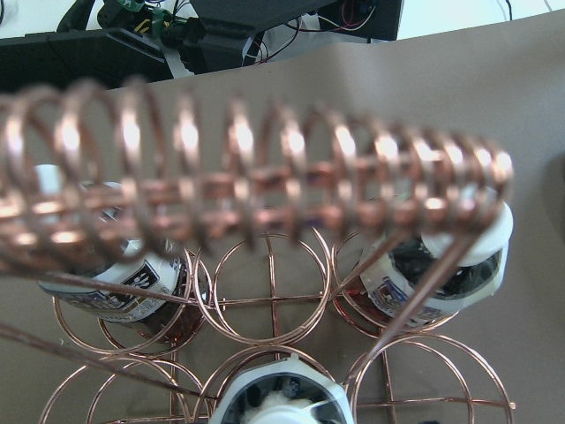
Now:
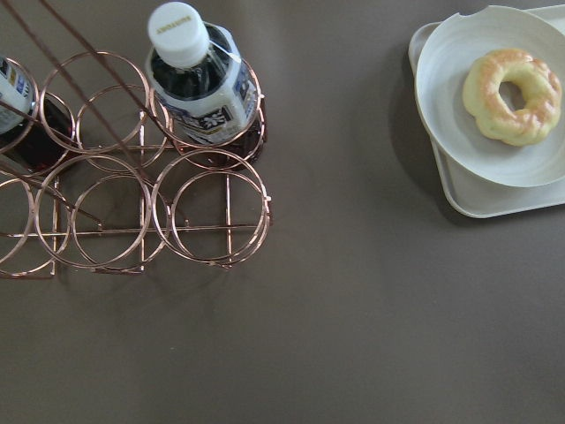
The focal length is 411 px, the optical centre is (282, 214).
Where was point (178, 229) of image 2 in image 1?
hidden
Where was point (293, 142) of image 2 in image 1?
hidden
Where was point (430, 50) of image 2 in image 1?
out of view
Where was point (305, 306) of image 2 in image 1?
out of view
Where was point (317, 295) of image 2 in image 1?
out of view
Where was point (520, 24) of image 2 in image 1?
out of view
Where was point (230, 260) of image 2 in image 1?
out of view
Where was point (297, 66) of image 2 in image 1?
hidden
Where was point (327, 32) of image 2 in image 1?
hidden
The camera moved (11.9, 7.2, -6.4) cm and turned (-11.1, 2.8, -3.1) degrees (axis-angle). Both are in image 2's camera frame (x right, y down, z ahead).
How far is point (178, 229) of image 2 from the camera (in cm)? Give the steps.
In image 1: hidden, so can't triangulate
Depth by eye ≈ 41.5 cm
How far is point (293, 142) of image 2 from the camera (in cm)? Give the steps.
In image 1: hidden, so can't triangulate
Depth by eye ≈ 43.6 cm
